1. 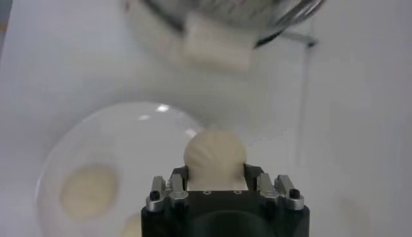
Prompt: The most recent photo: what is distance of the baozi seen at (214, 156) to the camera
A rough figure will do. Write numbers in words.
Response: Twenty-two centimetres

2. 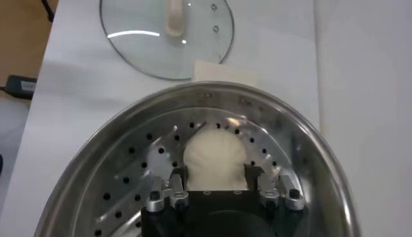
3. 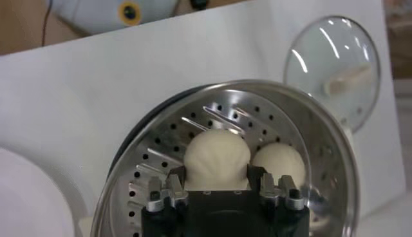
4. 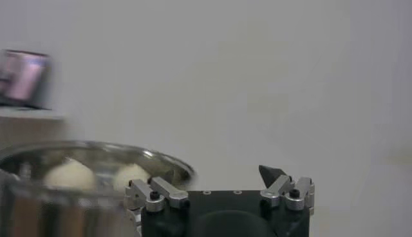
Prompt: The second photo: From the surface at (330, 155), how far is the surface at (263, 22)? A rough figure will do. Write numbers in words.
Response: Forty centimetres

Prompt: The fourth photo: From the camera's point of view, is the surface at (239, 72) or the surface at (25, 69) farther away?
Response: The surface at (25, 69)

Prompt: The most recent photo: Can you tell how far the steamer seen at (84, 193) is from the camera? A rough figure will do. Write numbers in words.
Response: Twenty-three centimetres

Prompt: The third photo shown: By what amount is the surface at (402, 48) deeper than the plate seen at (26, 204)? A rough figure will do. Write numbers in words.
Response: Ninety-five centimetres

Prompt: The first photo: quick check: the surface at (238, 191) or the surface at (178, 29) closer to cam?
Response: The surface at (238, 191)

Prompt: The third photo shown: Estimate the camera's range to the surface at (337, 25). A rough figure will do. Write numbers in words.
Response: Forty-nine centimetres

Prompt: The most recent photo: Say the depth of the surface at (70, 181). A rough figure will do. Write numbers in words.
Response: Thirty-six centimetres

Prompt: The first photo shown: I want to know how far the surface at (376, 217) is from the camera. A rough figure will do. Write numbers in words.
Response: Thirty-four centimetres

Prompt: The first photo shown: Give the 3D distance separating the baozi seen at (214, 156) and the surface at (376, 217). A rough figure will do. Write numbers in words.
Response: Thirty-two centimetres

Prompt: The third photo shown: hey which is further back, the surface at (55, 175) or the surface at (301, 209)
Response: The surface at (55, 175)

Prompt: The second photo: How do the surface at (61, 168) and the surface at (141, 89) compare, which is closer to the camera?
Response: The surface at (61, 168)

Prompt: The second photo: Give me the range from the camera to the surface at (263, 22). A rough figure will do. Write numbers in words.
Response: Fifty-two centimetres

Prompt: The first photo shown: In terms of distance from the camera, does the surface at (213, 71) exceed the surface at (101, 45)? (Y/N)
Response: Y

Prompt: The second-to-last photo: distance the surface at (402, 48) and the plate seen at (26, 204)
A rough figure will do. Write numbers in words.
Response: One hundred eighty-five centimetres

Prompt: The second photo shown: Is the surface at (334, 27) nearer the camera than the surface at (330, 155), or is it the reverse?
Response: The surface at (330, 155)

